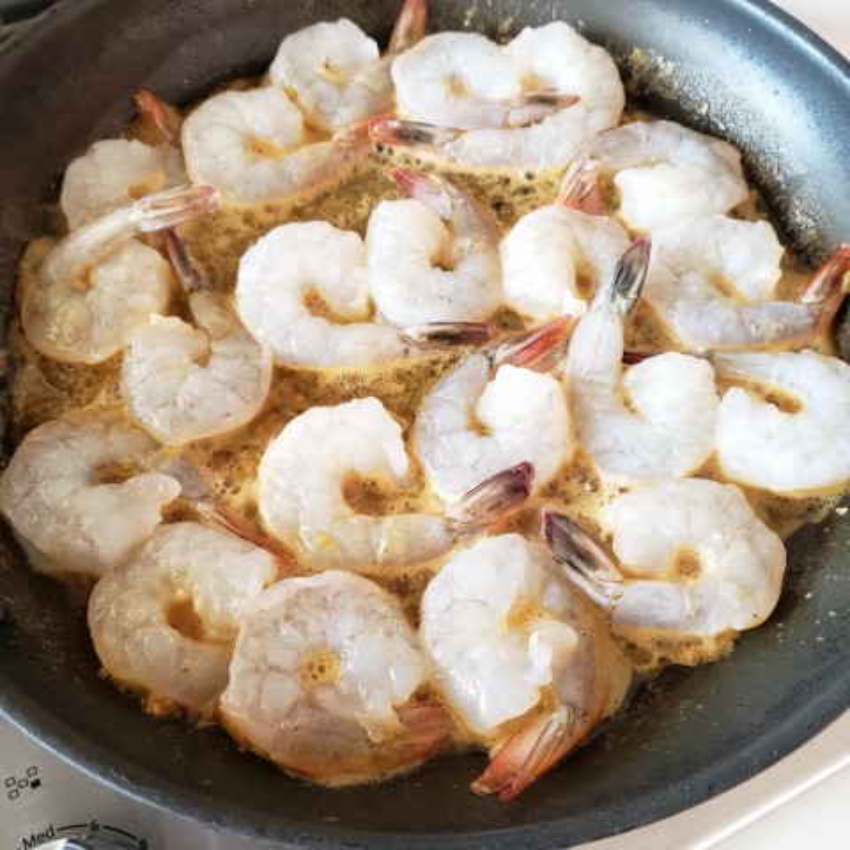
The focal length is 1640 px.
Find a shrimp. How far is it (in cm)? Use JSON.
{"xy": [323, 500], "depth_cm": 43.7}
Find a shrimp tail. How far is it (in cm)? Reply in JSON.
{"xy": [530, 753], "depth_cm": 40.3}
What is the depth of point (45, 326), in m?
0.47
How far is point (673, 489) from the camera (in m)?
0.44
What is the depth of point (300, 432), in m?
0.44
